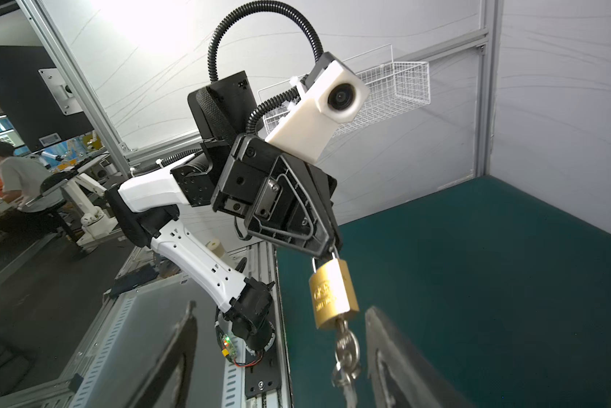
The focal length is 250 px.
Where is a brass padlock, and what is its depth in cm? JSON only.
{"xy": [335, 302], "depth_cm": 11.6}
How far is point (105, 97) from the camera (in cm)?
62.3
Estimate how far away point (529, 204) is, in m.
0.64
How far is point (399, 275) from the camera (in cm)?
58.3
